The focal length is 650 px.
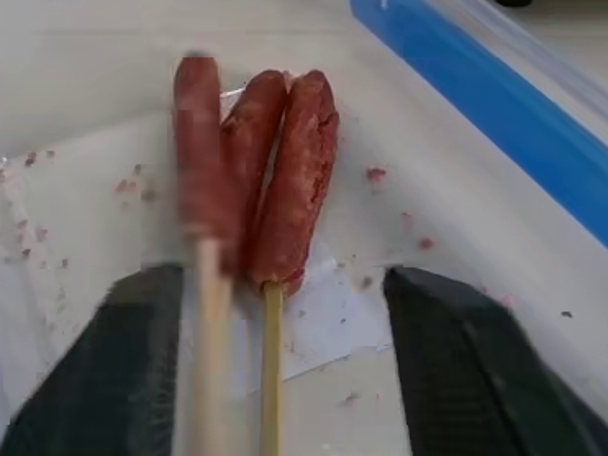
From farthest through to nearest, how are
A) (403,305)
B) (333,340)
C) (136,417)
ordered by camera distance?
1. (333,340)
2. (403,305)
3. (136,417)

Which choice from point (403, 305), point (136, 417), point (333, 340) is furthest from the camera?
point (333, 340)

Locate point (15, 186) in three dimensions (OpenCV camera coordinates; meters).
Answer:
(-0.091, -0.013, 0.196)

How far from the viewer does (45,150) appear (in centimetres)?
20.7

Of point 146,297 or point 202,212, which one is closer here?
point 146,297

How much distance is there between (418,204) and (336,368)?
0.06 meters

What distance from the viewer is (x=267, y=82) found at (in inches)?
8.15

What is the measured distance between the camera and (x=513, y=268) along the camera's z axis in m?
0.19

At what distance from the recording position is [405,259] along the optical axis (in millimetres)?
188

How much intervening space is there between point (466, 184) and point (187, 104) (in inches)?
3.55

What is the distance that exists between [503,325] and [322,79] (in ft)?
0.48

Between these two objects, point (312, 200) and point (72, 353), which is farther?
point (312, 200)

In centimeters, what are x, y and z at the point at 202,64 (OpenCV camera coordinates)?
(-3.5, -5.5, 21.6)

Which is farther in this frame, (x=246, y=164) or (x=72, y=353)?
(x=246, y=164)

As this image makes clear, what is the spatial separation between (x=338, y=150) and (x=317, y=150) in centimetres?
2.7

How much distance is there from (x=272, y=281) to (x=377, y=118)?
8.4 centimetres

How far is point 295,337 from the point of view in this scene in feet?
0.55

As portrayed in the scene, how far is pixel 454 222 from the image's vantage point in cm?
19.7

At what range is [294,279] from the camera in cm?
17.2

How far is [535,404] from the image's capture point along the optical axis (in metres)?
0.07

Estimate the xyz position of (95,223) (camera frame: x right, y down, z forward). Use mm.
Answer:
(-63, -1, 190)

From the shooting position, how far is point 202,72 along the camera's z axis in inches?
8.31
